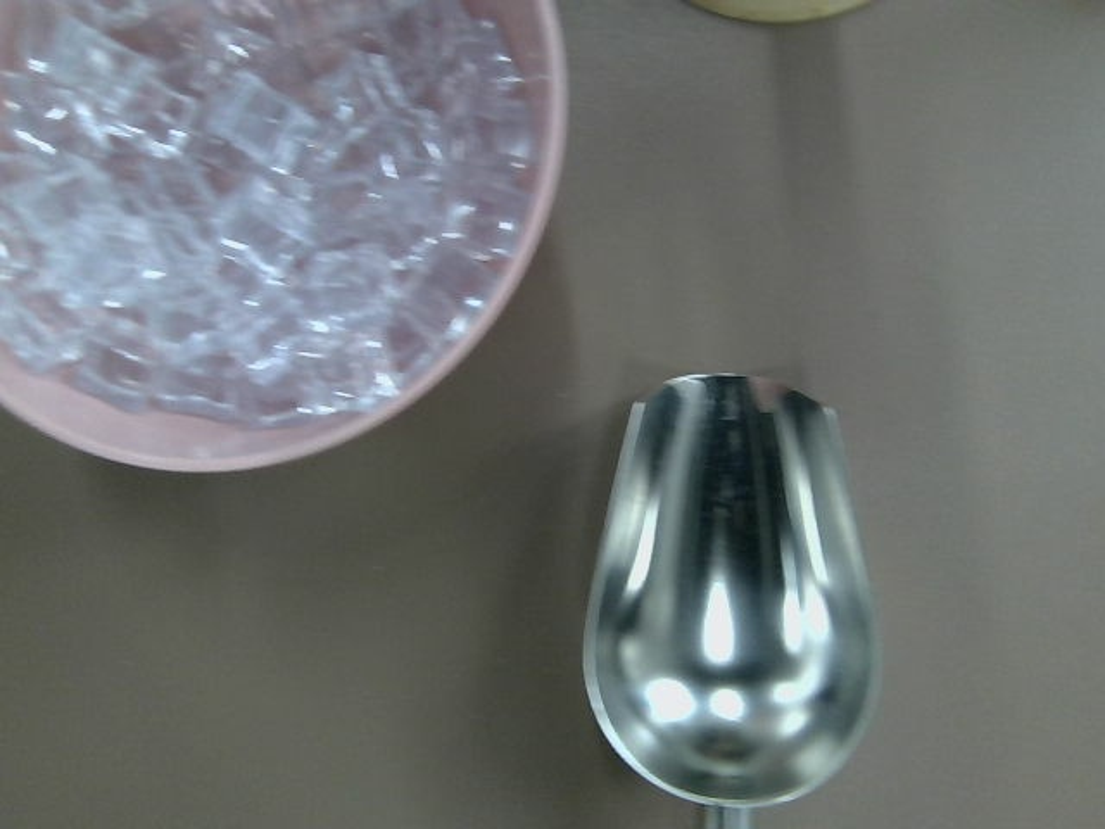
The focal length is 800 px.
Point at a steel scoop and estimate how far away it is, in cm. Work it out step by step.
Pixel: (731, 648)
Endpoints: (591, 601), (871, 601)
Size in the image = 871 - 591 = 280 px
Actual size ~ 9.7 cm
Depth = focal length * actual size / size in the image = 800 * 9.7 / 280 = 27.7 cm
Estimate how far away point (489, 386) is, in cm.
31.5
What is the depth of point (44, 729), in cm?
33.0
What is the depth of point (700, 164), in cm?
30.8
